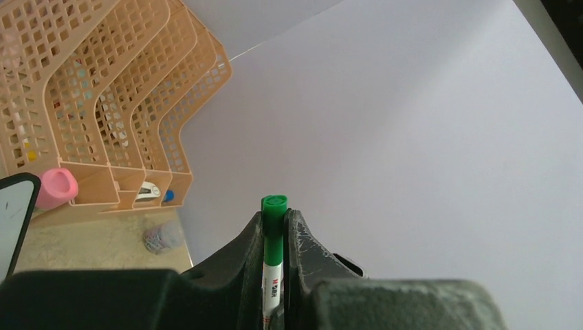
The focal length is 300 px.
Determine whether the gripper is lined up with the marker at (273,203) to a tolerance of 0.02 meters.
yes
